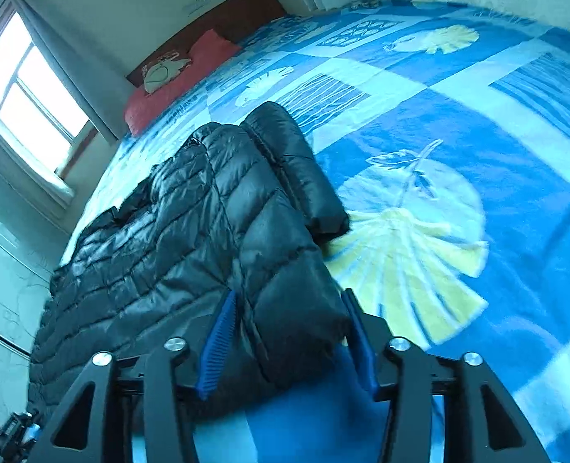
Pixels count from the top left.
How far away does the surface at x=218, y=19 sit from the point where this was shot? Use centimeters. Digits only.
116.6
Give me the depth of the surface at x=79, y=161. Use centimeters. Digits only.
153.1
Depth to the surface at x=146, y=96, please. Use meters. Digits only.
1.159
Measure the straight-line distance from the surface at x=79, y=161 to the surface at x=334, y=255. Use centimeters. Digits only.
229.7
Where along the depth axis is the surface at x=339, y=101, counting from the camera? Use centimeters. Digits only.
23.9
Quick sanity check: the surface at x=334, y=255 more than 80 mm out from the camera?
Yep.
